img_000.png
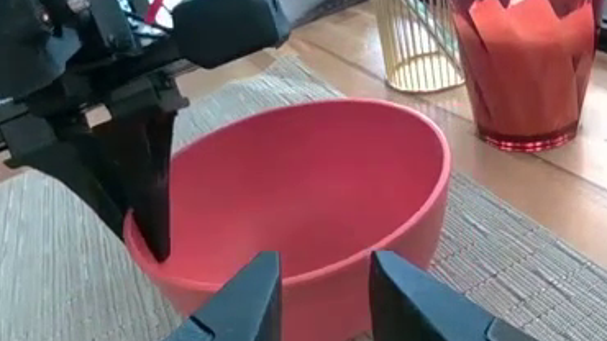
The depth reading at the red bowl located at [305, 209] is 31 cm.
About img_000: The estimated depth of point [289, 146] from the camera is 31 cm.
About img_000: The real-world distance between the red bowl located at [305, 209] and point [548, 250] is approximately 13 cm.
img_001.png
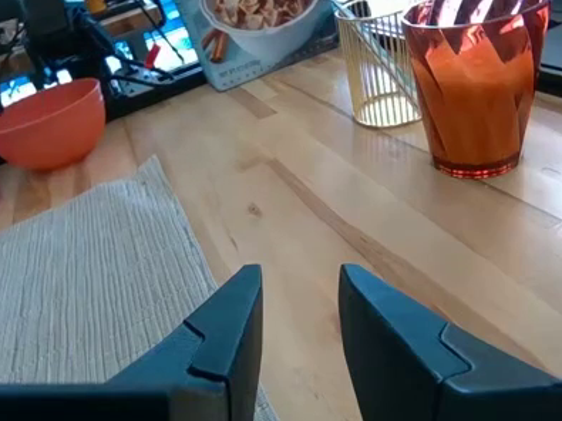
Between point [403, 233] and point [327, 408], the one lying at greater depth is point [403, 233].
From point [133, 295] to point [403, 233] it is 20 cm.
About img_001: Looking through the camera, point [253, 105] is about 58 cm away.
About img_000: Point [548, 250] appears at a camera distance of 27 cm.
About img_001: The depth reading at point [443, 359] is 6 cm.
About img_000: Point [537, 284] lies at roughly 26 cm from the camera.
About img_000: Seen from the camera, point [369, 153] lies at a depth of 29 cm.
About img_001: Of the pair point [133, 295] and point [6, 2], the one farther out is point [6, 2].
